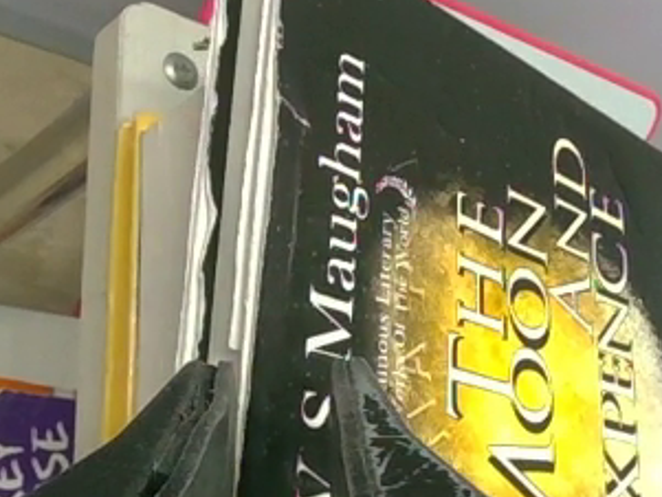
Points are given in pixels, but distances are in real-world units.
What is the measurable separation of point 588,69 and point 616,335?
491 millimetres

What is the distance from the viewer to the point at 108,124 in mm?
256

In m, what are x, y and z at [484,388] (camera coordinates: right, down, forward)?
(0.031, 0.028, 0.194)

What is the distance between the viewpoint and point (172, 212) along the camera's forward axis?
0.219 metres

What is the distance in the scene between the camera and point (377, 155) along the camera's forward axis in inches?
7.30

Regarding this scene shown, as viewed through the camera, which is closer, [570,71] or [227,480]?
[227,480]

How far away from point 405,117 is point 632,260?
3.47 inches

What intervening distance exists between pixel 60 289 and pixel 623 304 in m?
0.435

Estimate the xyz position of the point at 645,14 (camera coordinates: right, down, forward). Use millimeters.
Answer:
(247, -185, 737)

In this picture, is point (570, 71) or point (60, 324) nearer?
point (60, 324)

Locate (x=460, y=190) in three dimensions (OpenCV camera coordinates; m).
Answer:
(0.028, -0.013, 0.201)

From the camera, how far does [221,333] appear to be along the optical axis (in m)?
0.158

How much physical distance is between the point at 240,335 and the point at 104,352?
82 millimetres

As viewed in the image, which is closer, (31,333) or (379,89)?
(379,89)

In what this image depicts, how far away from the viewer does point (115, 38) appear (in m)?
0.266

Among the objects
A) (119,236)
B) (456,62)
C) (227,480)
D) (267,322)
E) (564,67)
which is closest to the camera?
(227,480)

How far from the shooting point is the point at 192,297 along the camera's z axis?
166 millimetres

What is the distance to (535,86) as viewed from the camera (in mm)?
232

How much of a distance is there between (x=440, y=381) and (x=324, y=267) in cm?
3.6

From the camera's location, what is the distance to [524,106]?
0.226m

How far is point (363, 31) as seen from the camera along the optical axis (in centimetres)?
19.2

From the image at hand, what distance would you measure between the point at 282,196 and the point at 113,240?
8.4cm

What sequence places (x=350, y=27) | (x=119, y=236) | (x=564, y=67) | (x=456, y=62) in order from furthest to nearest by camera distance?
(x=564, y=67) → (x=119, y=236) → (x=456, y=62) → (x=350, y=27)
